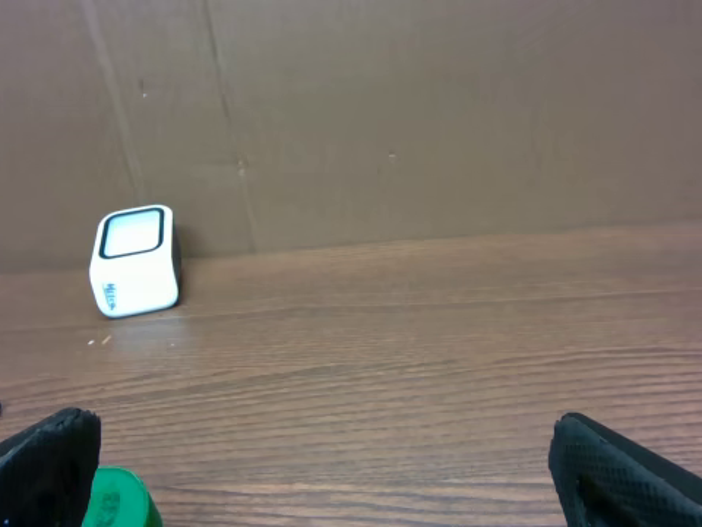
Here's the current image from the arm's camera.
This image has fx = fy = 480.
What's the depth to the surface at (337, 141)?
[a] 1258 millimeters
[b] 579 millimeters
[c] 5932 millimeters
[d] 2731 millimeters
b
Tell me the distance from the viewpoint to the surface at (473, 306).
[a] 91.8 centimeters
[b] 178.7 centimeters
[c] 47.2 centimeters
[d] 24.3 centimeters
c
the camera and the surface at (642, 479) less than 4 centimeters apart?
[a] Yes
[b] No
b
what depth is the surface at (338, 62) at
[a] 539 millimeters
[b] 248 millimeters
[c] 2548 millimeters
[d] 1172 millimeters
a
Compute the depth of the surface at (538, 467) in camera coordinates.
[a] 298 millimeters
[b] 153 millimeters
a
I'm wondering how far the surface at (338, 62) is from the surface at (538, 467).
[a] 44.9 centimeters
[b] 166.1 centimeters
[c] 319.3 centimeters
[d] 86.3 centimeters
a
